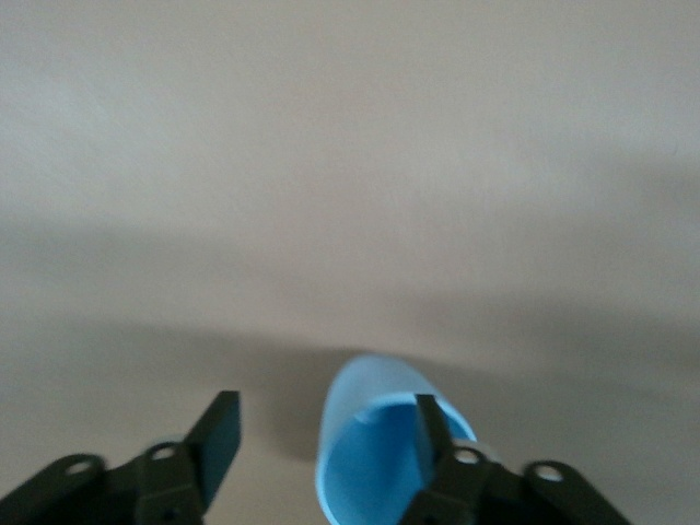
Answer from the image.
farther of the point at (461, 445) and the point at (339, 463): point at (339, 463)
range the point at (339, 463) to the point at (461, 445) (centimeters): 13.2
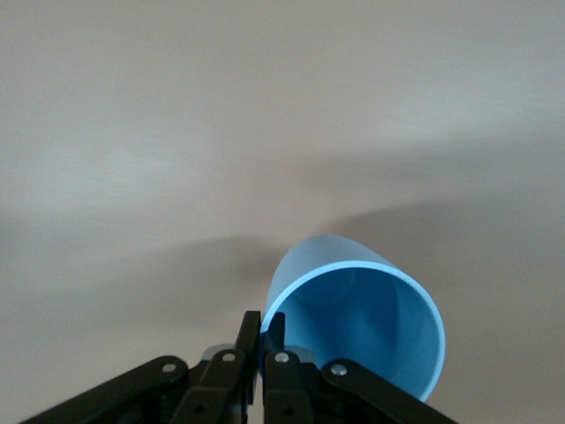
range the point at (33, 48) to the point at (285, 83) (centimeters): 20.9
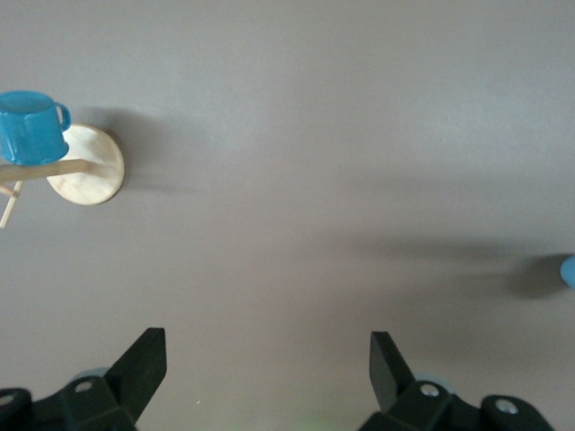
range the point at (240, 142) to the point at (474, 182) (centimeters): 38.8
